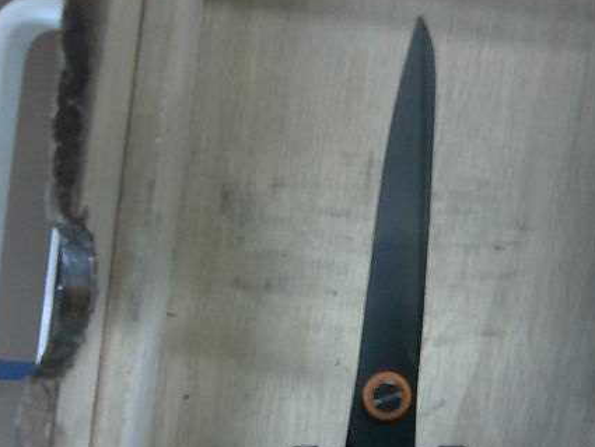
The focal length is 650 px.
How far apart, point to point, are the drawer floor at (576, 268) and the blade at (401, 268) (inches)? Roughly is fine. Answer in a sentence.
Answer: My estimate is 5 in.
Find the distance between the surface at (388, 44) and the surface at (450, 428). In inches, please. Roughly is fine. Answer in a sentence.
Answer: I'd say 6 in.
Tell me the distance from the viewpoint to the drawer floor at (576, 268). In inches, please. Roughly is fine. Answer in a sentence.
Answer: The camera is 9 in from the drawer floor at (576, 268).
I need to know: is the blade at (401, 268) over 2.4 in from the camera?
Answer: Yes
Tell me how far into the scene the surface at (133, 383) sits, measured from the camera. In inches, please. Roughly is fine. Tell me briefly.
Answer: Estimated at 8 in.
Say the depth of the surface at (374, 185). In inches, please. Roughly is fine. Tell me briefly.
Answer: 9 in.
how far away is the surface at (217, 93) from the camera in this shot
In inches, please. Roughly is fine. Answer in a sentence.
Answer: I'd say 9 in.
